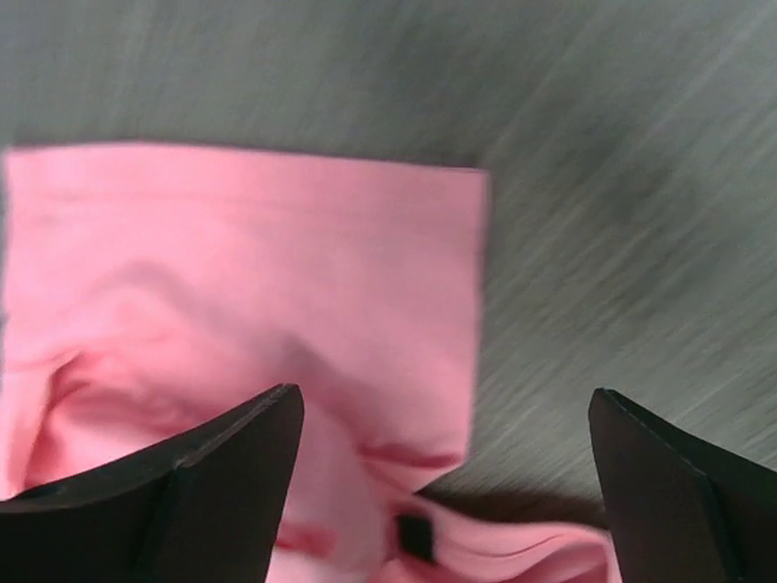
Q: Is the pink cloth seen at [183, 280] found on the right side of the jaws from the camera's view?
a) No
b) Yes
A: a
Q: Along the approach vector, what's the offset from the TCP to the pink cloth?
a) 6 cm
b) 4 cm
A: a
